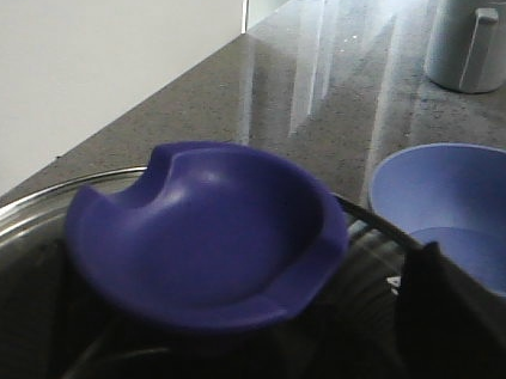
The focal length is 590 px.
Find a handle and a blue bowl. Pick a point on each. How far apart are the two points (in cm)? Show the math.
Handle: pixel (487, 17), depth ≈ 58.1 cm
Blue bowl: pixel (227, 236), depth ≈ 13.3 cm
Gap in the image plane ≈ 27.4 cm
Depth gap = 58.1 - 13.3 = 44.8 cm
Straight-line distance = sqrt(gap in the image plane^2 + depth gap^2) = sqrt(27.4^2 + 44.8^2) = 52.5 cm
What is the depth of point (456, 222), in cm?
43.1
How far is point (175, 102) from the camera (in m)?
0.58
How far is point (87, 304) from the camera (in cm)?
14.2
